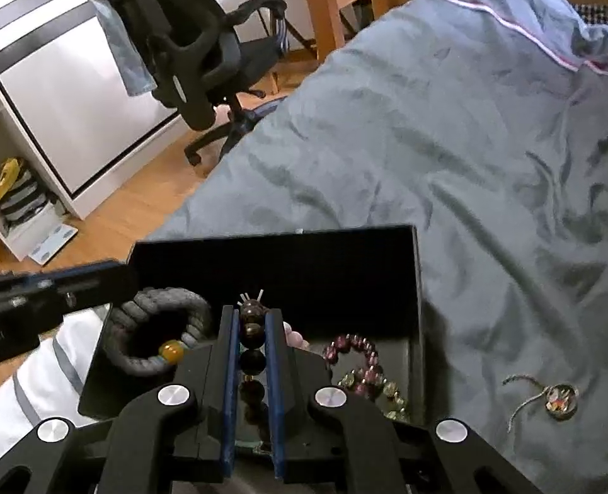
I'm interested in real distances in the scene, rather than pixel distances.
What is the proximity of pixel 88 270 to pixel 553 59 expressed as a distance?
0.526m

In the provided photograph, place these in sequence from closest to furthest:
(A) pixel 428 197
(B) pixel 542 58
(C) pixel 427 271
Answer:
(C) pixel 427 271
(A) pixel 428 197
(B) pixel 542 58

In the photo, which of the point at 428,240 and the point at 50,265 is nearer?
the point at 428,240

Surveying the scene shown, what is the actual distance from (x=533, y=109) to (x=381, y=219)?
0.217 metres

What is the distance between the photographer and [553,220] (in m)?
0.249

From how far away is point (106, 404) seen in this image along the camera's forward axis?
18.9cm

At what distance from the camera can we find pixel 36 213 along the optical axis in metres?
1.699

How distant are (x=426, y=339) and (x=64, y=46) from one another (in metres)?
2.044

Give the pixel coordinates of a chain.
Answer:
[559,397]

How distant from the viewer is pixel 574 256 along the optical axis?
0.657ft

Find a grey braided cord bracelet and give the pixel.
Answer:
(153, 324)

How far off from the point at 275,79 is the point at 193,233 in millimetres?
2041

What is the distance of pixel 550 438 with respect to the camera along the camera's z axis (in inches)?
6.25

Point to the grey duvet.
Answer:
[537, 172]

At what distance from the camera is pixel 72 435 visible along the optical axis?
6.1 cm

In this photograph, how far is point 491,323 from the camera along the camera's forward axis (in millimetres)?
214

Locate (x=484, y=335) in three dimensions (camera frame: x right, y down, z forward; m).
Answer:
(0.108, 0.053, 0.211)

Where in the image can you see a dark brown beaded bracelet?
(252, 317)

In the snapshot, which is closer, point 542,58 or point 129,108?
point 542,58

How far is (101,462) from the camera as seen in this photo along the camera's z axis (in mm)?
62

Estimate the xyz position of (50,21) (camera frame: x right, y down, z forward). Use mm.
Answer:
(-1205, -1103, 1366)
